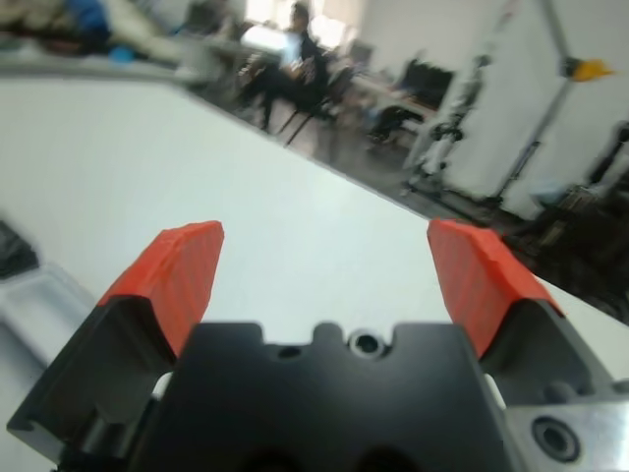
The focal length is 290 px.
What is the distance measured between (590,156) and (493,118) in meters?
0.80

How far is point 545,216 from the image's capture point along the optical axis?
2245 millimetres

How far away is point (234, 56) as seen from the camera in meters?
2.95

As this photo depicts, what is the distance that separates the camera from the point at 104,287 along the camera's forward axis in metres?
0.25

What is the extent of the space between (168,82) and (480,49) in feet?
8.08

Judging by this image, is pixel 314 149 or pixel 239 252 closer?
pixel 239 252

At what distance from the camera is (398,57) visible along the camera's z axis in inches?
119.29

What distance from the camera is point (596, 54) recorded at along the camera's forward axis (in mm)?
2013

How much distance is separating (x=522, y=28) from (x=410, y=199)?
1.49 metres

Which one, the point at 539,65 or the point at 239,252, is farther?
the point at 539,65

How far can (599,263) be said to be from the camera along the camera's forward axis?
173.1cm

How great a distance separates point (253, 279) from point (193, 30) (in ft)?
9.60

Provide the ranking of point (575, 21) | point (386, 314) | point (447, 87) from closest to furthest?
1. point (386, 314)
2. point (575, 21)
3. point (447, 87)

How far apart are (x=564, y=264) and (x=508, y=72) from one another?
1.57m

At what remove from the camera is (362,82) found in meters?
2.92

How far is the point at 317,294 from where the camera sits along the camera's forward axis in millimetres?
318

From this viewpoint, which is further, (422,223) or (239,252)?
(422,223)

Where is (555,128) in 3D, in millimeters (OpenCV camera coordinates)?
(1875, -1024, 2346)

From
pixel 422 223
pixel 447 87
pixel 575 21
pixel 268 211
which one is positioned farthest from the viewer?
pixel 447 87

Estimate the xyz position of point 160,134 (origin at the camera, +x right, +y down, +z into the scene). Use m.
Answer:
(-0.305, -0.225, 0.546)

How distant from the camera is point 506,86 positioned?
236.2 cm

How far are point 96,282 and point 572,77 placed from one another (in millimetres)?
2929

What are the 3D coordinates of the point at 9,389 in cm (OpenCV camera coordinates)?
(-19.1, 8.2, 17.0)
